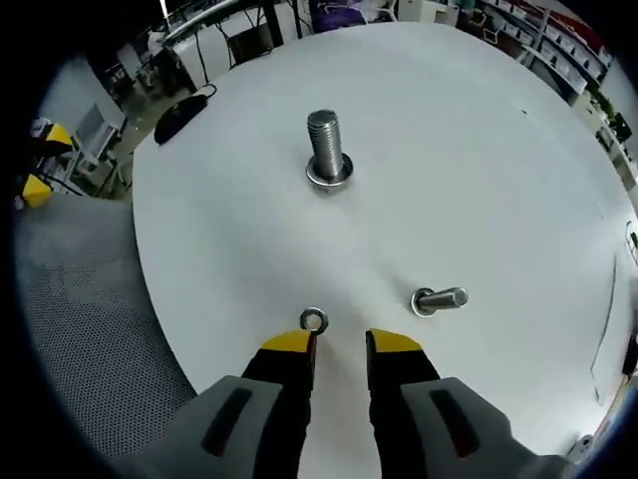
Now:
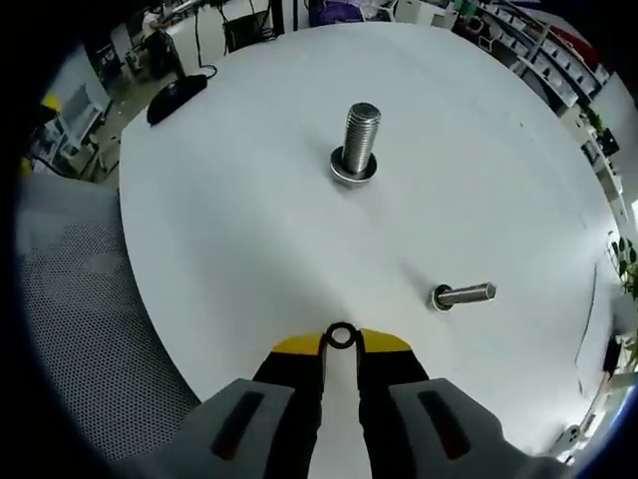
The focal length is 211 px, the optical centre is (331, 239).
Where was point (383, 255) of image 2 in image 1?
[361, 258]
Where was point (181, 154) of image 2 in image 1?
[185, 171]
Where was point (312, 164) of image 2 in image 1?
[295, 172]
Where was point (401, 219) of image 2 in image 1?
[381, 219]
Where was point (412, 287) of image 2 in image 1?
[392, 291]
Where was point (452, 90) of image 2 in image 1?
[446, 82]
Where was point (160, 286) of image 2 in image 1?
[166, 289]
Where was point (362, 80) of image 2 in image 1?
[350, 83]
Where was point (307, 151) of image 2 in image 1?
[291, 160]
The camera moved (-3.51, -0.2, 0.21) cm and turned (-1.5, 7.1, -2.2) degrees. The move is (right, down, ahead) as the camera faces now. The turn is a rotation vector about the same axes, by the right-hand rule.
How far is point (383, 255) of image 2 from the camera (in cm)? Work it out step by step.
Match in image 1: (361, 258)
Lens distortion: small
Without the rotation = (361, 258) rotated by (1.5, -7.1, 2.2) degrees = (334, 253)
Shift in x = 334 − 383 = -49 px
Pixels from centre = 334 − 331 = 3 px
Depth = (focal length × move right − pixels from centre × move ahead) ÷ shift = (211 × (-3.51) − 3 × 0.21) ÷ (-49) = (-740.61 − 0.63) ÷ (-49) = -741.24 ÷ (-49) = 15.1 cm
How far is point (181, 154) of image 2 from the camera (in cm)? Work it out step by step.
Match in image 1: (185, 171)
Lens distortion: too large to triangulate
Depth ≈ 17.7 cm
